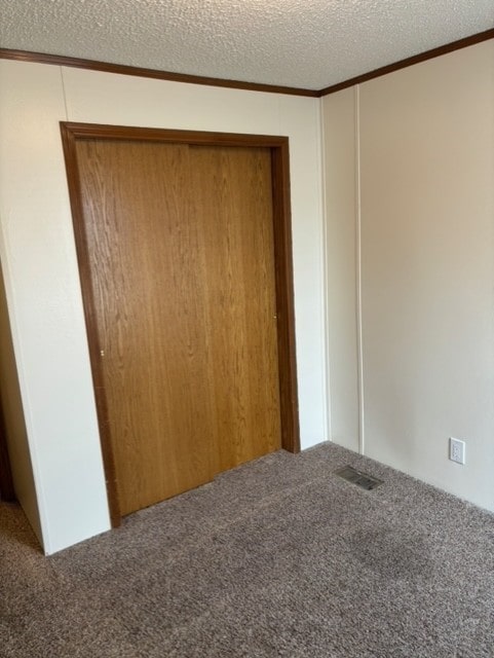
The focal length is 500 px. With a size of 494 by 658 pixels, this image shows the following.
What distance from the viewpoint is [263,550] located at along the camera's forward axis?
238 centimetres

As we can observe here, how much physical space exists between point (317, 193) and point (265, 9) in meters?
1.46

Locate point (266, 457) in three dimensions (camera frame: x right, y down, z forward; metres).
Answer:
(0.13, 0.85, 3.37)

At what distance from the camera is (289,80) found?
9.35 ft

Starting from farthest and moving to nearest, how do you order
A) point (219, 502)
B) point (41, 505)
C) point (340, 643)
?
1. point (219, 502)
2. point (41, 505)
3. point (340, 643)

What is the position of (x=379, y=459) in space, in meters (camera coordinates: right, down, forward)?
(0.83, 0.81, 3.16)

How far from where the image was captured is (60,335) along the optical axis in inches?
93.3

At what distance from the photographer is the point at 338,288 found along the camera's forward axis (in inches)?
128

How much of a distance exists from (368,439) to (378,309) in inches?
33.5

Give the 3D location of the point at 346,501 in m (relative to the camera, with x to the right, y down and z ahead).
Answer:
(0.55, 0.94, 2.76)

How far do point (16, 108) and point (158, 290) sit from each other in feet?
3.47

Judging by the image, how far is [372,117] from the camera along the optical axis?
2.83 m

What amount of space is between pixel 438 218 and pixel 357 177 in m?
0.61

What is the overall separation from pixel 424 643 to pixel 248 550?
859 mm

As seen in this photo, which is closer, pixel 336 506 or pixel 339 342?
pixel 336 506

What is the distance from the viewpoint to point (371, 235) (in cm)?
296

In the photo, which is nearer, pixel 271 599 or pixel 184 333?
pixel 271 599

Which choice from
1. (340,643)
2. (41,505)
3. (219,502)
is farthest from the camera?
(219,502)

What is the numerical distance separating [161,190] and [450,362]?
69.6 inches

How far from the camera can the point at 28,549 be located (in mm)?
2496

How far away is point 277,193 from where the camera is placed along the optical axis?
3131mm

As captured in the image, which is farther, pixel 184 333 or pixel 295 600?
pixel 184 333

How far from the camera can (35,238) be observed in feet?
7.39
